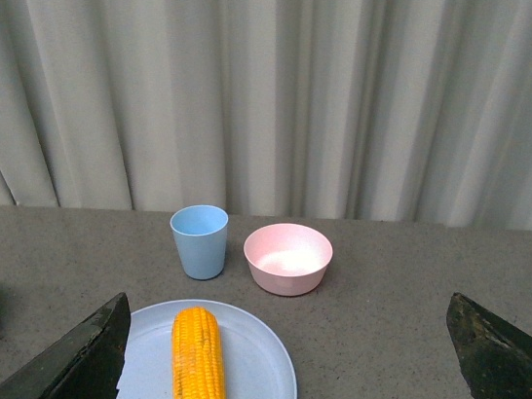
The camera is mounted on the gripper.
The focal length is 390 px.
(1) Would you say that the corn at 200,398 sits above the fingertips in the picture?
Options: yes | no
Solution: no
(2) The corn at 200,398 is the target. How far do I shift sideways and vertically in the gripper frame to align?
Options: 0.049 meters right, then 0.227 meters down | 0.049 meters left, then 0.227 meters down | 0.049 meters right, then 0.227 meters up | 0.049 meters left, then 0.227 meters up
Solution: 0.049 meters left, then 0.227 meters down
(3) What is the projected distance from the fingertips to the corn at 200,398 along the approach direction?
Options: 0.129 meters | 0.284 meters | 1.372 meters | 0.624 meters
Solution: 0.129 meters
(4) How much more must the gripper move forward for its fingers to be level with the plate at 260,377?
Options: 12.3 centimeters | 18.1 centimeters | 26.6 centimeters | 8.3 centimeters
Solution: 18.1 centimeters
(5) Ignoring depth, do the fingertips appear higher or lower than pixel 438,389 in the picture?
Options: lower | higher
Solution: higher
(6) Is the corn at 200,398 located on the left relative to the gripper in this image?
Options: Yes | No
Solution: Yes
